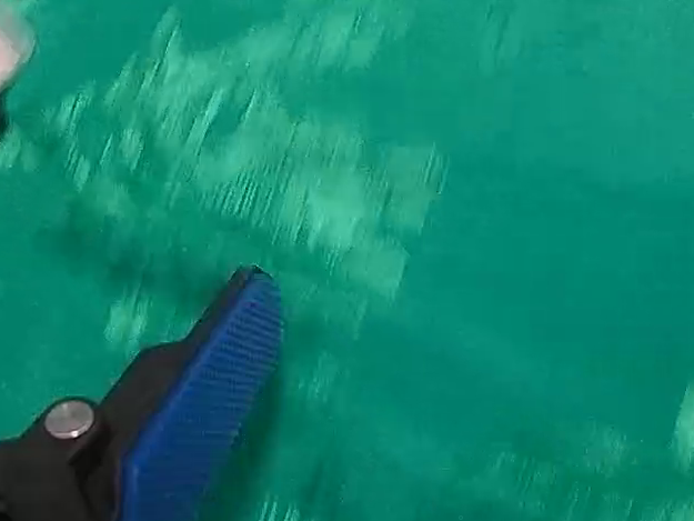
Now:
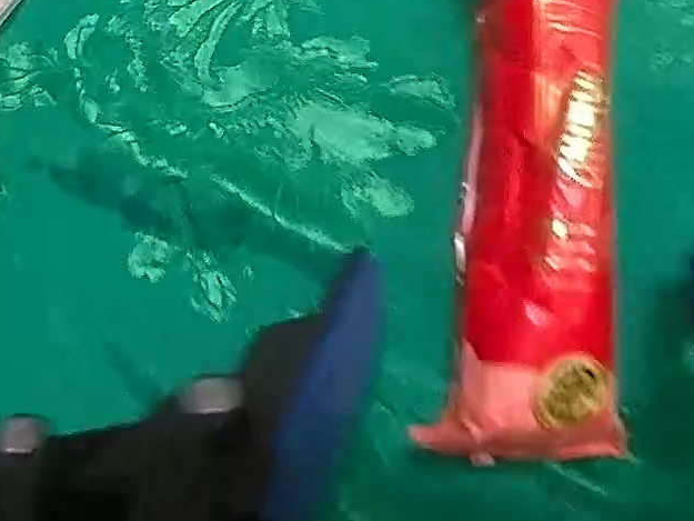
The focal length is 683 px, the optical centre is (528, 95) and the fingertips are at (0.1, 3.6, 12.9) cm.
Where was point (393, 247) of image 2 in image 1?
[380, 313]
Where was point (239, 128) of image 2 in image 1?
[231, 196]
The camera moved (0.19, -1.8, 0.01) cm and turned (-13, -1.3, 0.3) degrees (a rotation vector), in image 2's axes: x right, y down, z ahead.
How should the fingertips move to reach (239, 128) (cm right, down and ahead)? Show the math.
Match in image 1: (231, 196)
Lens distortion: too large to triangulate
Depth ≈ 15.6 cm
Right of the camera ≈ -7.1 cm
Down from the camera ≈ 0.8 cm
Offset = (right, down, depth) - fingertips = (-7.1, 0.8, 15.6) - (0.1, 3.6, 12.9) = (-7.2, -2.8, 2.7) cm
Is that point where the fingertips would close? no
